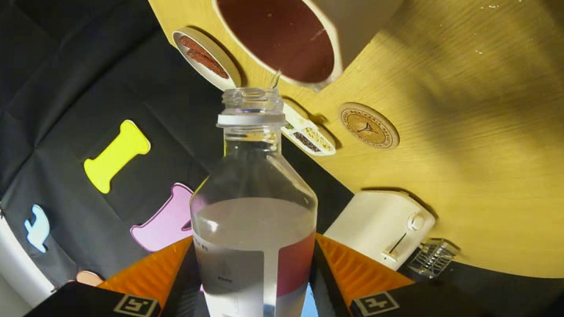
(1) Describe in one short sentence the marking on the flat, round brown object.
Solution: It has a dark circular design with lines inside, a bit like a clock face.
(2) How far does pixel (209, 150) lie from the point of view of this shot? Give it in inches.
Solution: about 29.2 inches
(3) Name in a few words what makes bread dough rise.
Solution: gas produced by yeast
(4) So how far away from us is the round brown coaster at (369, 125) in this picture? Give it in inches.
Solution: about 12.2 inches
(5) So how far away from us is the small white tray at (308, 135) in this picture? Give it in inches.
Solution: about 17.8 inches
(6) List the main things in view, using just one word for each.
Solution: bottle, gripper, cup, coaster, toaster, dishes, table, cutouts
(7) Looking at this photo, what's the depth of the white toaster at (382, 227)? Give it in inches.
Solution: about 15.4 inches
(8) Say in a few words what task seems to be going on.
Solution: pouring from a bottle into a cup
